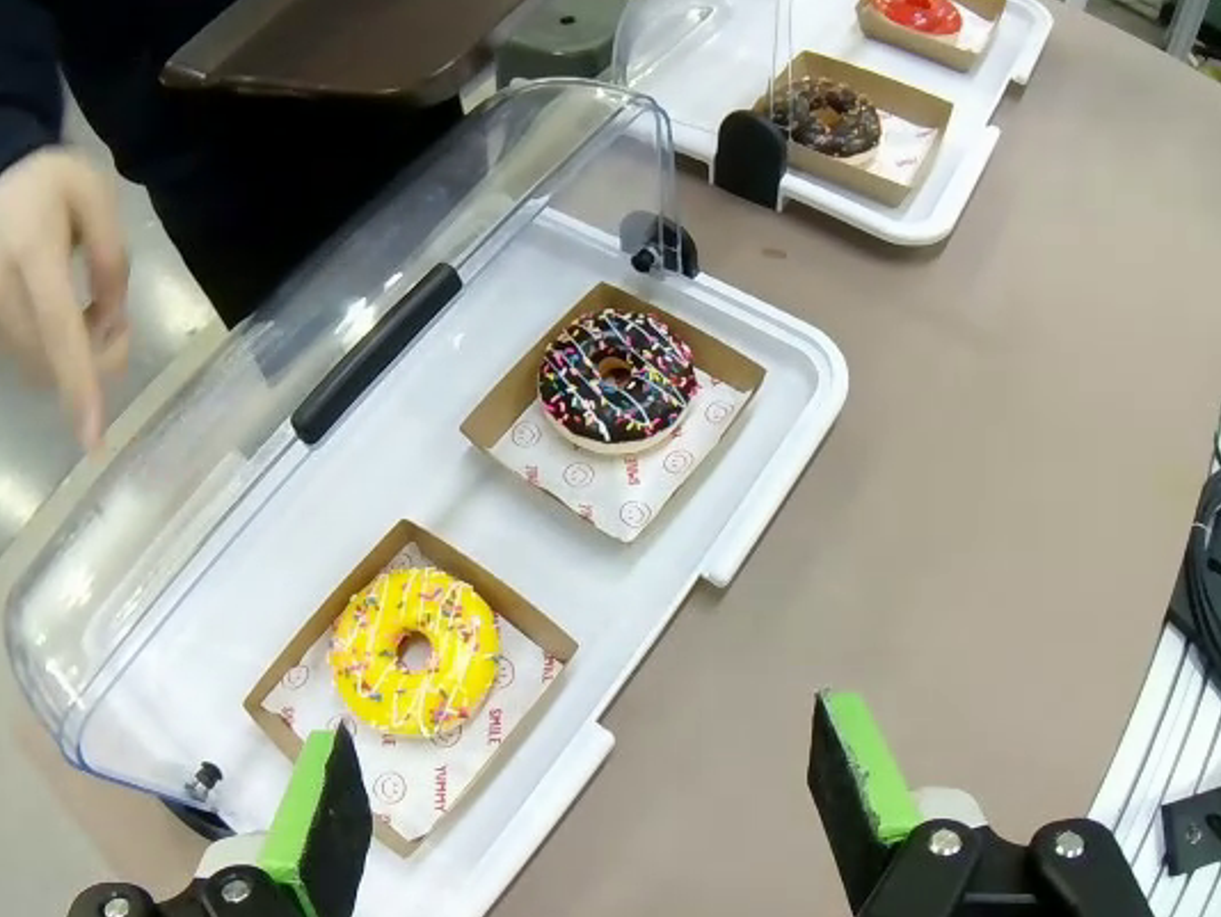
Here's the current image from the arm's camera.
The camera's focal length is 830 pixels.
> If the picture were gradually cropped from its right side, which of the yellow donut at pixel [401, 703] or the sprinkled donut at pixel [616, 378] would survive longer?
The yellow donut.
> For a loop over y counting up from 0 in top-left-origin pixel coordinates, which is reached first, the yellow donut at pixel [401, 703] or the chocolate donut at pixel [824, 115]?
The chocolate donut.
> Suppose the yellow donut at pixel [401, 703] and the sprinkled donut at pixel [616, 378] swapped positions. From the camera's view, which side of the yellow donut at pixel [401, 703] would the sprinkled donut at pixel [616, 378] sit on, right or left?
Left.
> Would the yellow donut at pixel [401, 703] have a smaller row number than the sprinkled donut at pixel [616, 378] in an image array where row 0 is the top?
No.
